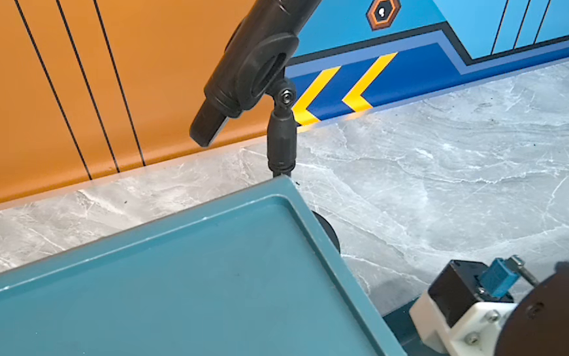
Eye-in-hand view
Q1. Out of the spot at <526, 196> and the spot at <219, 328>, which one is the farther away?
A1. spot at <526, 196>

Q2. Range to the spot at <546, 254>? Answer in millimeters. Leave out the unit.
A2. 446

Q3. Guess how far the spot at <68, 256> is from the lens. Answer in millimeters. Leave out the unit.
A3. 165

